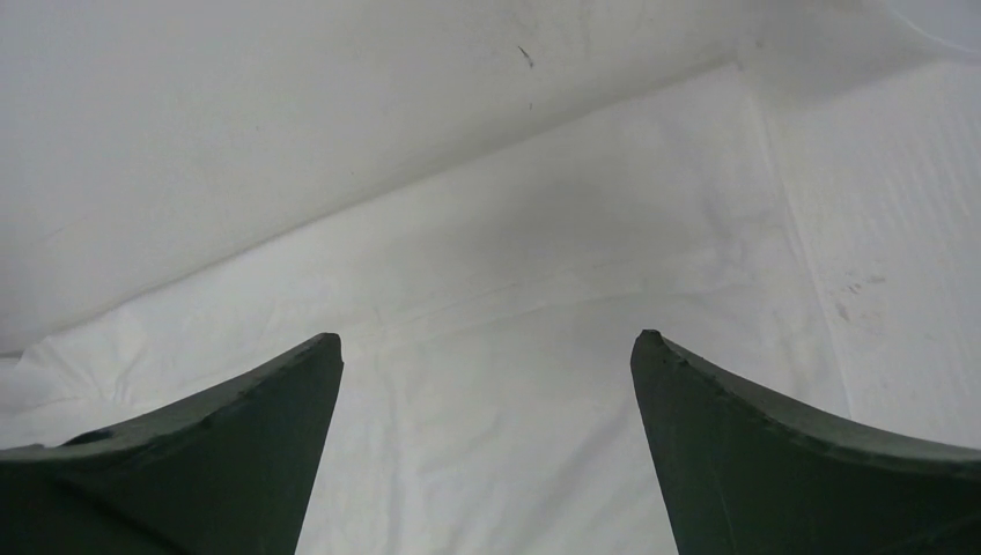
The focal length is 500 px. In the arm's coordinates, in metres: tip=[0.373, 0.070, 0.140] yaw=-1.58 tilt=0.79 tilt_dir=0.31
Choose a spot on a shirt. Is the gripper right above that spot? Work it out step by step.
Shirt: at (519, 392)
Going straight down, the gripper lands at: (560, 285)
Offset right in the image ≈ -0.021 m
Offset up in the image ≈ -0.062 m
Image right, in the arm's axes = (cos(yaw), sin(yaw)) = (cos(-1.58), sin(-1.58)) = (-0.009, -1.000)
Image up, in the arm's axes = (-sin(yaw), cos(yaw)) = (1.000, -0.009)
Move = offset right × image right + offset up × image up = -0.021 × (-0.009, -1.000) + (-0.062) × (1.000, -0.009) = (-0.062, 0.022) m
New position = tip + move = (0.373, 0.070) + (-0.062, 0.022) = (0.311, 0.092) m
Length of the move = √((-0.062)² + 0.022²) = 0.066 m
Lined up (within 0.02 m)? 0.066 ≥ 0.02, so no
